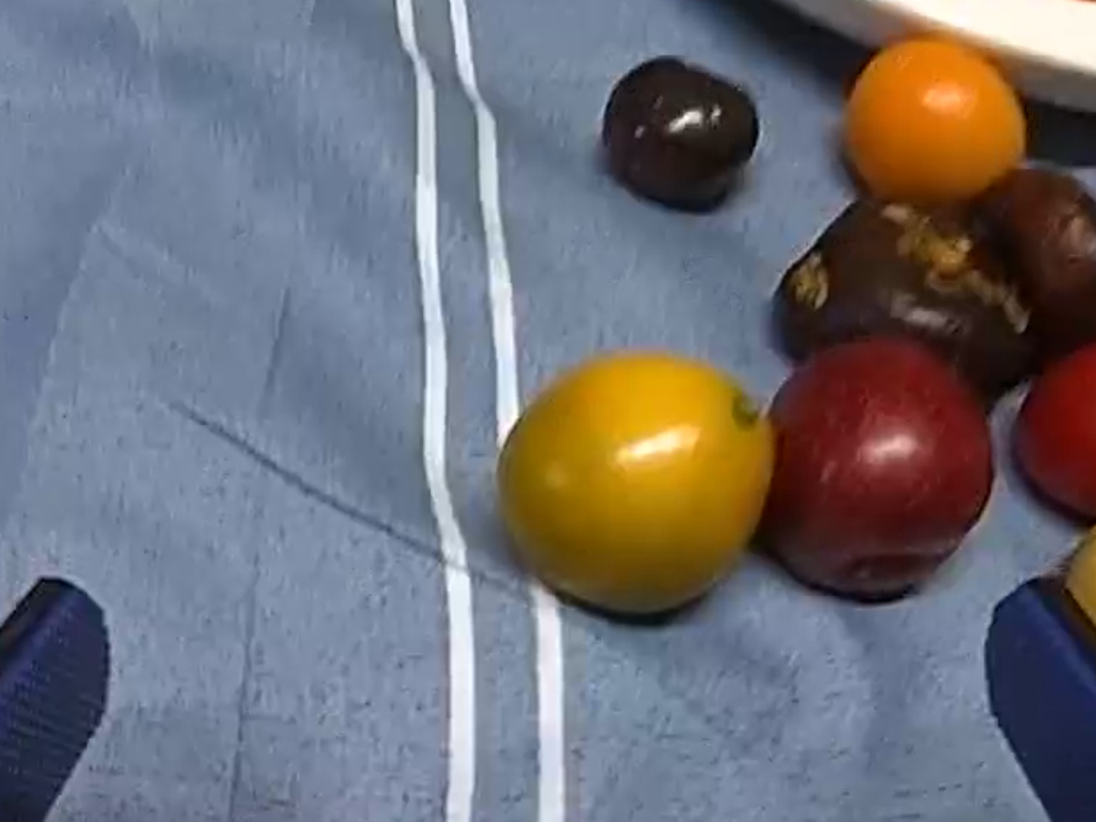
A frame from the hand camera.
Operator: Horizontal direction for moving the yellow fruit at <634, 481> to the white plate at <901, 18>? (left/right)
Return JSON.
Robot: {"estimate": "right"}
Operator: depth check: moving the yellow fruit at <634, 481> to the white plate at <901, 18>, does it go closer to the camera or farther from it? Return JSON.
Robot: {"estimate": "farther"}
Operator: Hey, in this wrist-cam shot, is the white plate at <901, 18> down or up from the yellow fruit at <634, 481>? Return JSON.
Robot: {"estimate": "up"}
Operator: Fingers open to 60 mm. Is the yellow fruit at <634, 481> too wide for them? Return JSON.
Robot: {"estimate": false}
